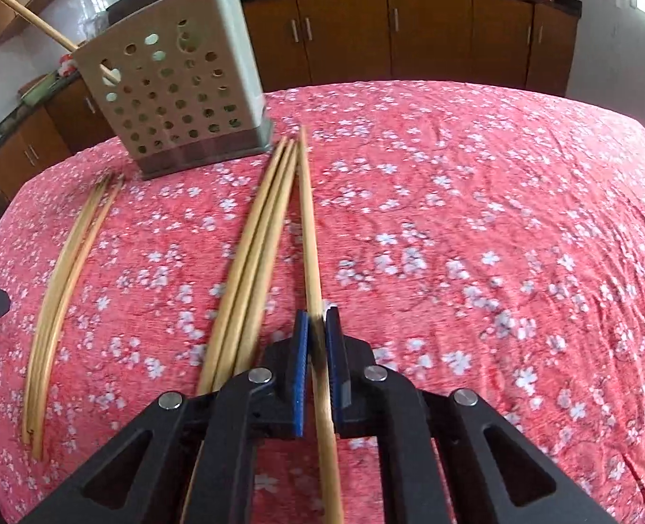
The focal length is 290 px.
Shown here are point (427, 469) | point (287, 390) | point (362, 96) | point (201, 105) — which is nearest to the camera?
point (427, 469)

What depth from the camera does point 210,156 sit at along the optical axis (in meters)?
0.220

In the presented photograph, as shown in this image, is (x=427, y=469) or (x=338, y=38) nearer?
(x=427, y=469)

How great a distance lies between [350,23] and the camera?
0.927 meters

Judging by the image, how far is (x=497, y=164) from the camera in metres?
0.185

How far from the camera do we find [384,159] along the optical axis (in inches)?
7.80

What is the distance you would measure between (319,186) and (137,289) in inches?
5.41

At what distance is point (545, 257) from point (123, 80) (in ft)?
1.009

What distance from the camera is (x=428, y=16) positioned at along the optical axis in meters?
0.876

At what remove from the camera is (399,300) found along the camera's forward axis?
135 mm

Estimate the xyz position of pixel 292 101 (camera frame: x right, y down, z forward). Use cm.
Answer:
(-3.2, -16.9, 27.3)

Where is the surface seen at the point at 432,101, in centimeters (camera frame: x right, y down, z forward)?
(11.3, -16.1, 24.8)

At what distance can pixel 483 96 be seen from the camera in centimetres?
25.4

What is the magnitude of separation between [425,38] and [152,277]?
1.421 m

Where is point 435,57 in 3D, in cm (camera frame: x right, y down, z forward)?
(54.3, -95.2, 105.1)

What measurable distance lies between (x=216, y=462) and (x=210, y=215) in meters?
0.168

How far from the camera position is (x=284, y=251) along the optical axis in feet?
0.527

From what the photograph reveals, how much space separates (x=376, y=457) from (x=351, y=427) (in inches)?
2.02

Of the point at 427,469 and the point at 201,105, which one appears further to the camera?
the point at 201,105

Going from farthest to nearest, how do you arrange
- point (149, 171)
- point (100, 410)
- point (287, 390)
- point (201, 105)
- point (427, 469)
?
point (149, 171) → point (201, 105) → point (100, 410) → point (287, 390) → point (427, 469)

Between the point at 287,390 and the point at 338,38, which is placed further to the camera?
the point at 338,38

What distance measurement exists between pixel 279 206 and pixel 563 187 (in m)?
0.217

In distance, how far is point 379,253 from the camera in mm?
152
